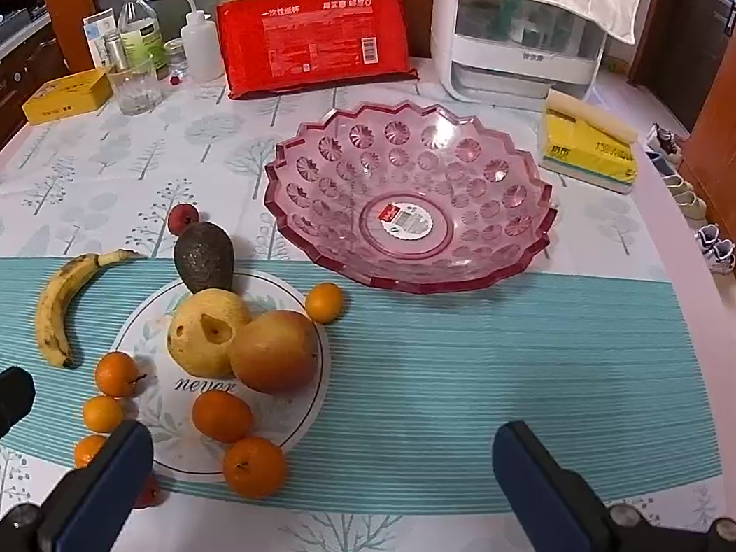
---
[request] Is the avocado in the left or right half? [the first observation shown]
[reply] Left
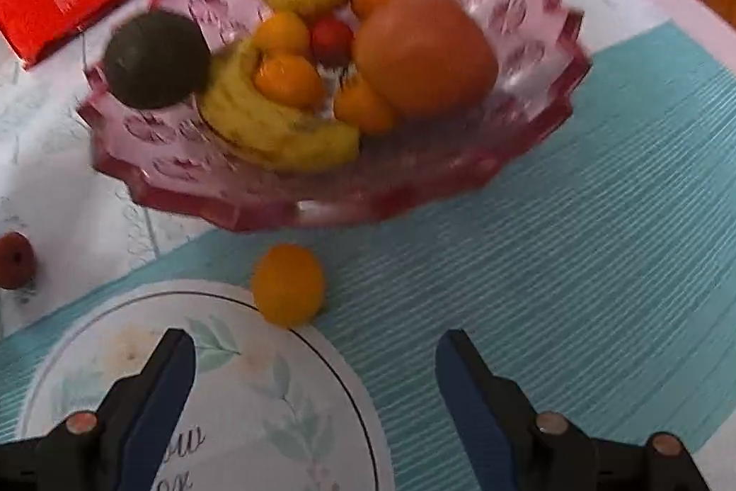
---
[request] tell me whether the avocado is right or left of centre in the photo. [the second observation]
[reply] Left
